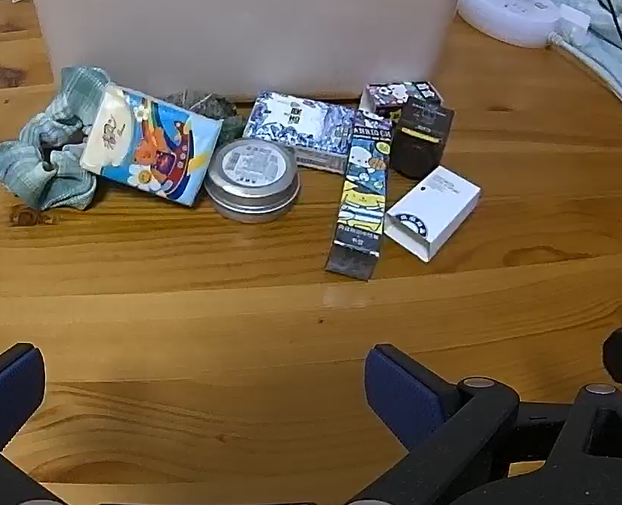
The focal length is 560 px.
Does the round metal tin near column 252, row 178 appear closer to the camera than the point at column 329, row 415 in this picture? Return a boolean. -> False
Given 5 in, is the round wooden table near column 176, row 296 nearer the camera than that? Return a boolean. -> False
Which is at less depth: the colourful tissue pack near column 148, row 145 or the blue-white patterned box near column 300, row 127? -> colourful tissue pack
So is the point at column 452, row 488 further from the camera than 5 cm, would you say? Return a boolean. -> True
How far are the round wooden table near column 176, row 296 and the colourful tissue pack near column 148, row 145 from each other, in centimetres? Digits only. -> 7.9
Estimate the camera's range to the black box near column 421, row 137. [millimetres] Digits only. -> 319
